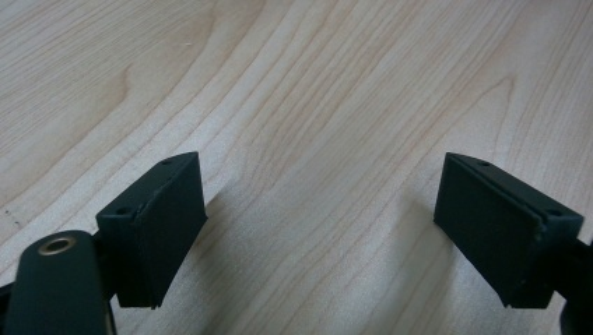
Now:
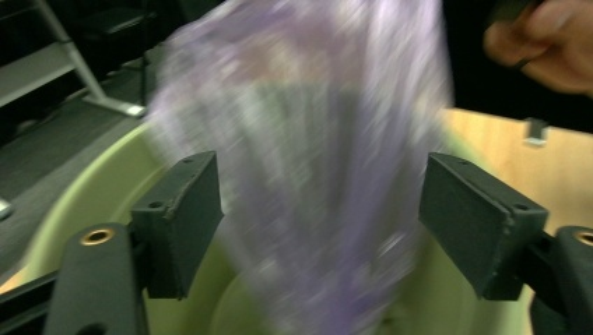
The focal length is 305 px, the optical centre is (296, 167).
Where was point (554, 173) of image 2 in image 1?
out of view
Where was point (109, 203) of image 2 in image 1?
out of view
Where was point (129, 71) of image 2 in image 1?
out of view
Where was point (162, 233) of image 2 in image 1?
on the gripper
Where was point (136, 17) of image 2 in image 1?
out of view
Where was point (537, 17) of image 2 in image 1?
out of view
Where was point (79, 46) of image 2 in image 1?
out of view
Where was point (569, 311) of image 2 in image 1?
on the gripper
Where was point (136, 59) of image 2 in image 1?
out of view
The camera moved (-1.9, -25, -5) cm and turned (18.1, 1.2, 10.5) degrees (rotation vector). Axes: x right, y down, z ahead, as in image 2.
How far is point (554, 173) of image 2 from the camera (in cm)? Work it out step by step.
In image 1: out of view, so can't triangulate
Depth by eye: about 38.9 cm
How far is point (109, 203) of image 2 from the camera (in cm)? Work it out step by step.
In image 1: out of view, so can't triangulate
Depth by eye: about 18.0 cm
